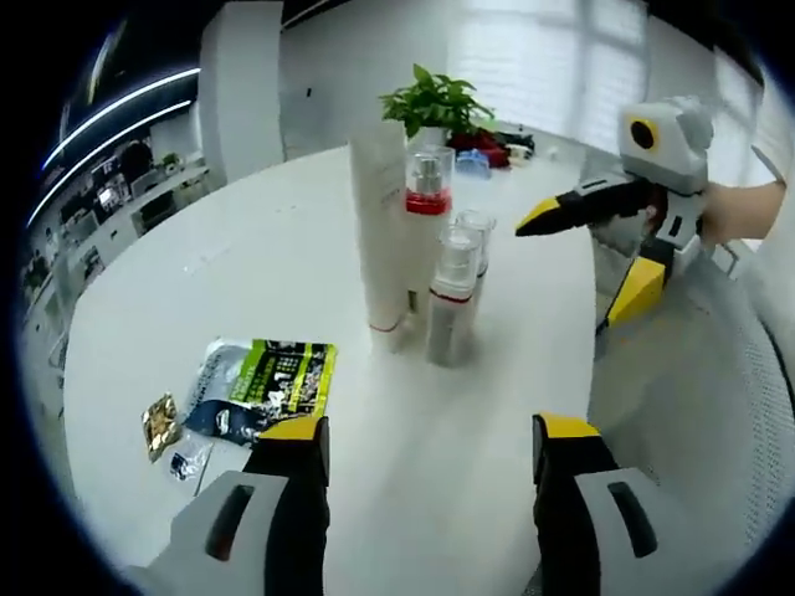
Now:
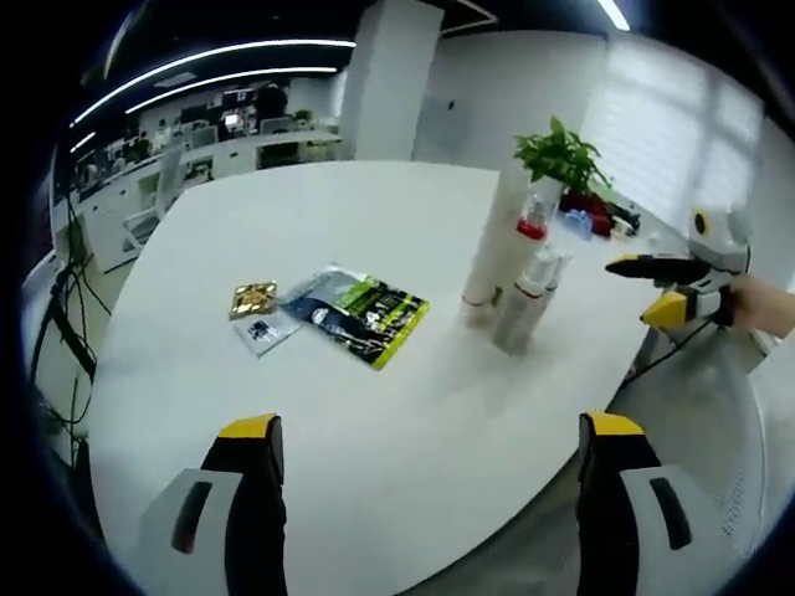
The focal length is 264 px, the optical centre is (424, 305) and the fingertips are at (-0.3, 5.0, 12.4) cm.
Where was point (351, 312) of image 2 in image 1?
[252, 402]
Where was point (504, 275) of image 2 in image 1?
[413, 274]
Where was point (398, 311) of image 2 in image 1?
[302, 373]
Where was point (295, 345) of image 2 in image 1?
[218, 470]
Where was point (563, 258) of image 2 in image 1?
[485, 231]
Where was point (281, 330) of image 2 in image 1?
[198, 457]
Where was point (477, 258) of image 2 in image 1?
[368, 267]
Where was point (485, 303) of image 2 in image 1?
[401, 319]
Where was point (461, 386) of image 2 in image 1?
[409, 433]
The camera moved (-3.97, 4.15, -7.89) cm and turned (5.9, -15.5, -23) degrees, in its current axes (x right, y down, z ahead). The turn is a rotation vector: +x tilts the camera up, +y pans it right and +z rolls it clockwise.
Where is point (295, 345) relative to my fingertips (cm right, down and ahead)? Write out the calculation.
Same point in image 1: (218, 470)
Lens distortion: too large to triangulate
Depth by eye ≈ 24.6 cm
Right of the camera ≈ -13.3 cm
Down from the camera ≈ 4.1 cm
From the fingertips = (right, down, depth) − fingertips = (-13.3, 4.1, 24.6) − (-0.3, 5.0, 12.4) = (-13.0, -0.9, 12.2) cm
Between the fingers? no
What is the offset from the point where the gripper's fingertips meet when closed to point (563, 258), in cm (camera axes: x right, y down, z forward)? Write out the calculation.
Same point in image 1: (485, 231)
Lens distortion: too large to triangulate
Depth by eye ≈ 23.7 cm
Right of the camera ≈ 14.1 cm
Down from the camera ≈ -4.7 cm
From the fingertips = (right, down, depth) − fingertips = (14.1, -4.7, 23.7) − (-0.3, 5.0, 12.4) = (14.4, -9.7, 11.3) cm
Between the fingers? no
